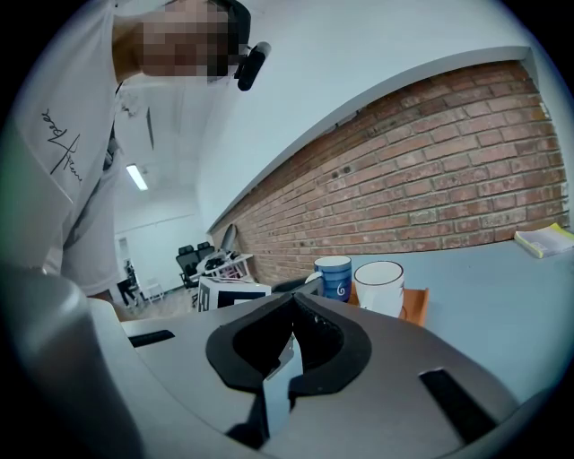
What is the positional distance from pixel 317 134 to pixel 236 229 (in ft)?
5.378

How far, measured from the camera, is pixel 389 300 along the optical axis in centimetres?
15.9

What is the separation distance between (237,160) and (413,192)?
1.288m

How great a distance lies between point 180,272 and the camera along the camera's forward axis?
306.0 cm

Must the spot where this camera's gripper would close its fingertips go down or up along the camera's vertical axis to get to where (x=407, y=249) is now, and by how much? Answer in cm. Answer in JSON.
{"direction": "down", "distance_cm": 3.4}

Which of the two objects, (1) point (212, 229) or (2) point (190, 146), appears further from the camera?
(1) point (212, 229)

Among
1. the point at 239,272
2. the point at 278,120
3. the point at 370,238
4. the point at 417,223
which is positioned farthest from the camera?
the point at 239,272

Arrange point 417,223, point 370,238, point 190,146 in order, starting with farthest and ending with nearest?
point 190,146 > point 370,238 > point 417,223

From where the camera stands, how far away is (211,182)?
1.925m

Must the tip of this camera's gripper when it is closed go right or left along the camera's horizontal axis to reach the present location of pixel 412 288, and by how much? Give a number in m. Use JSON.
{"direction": "right", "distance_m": 0.348}

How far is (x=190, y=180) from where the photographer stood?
10.936 feet

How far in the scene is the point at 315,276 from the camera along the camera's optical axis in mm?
246

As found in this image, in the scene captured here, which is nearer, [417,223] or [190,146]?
[417,223]

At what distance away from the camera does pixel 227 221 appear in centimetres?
210.4

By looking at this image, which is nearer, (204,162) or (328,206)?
(328,206)

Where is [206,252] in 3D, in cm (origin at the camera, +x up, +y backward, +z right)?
(-54.3, -289.6, -202.5)

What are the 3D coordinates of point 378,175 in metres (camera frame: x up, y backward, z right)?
(0.231, -0.502, 0.369)

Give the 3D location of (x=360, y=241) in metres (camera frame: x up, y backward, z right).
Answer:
(-0.061, -0.640, 0.339)

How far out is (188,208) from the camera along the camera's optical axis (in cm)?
344.1

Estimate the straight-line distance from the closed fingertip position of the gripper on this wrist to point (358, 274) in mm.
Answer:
157

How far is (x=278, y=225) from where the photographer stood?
1.098m

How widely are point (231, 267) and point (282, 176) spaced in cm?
122.1

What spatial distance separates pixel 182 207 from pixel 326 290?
4.554 metres

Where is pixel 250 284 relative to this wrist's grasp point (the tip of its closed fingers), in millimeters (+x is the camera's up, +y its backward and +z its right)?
(-8, -33, -39)

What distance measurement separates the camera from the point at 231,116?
3.407 feet

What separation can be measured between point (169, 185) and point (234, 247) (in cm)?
315.7

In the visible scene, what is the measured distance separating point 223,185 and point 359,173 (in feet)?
4.913
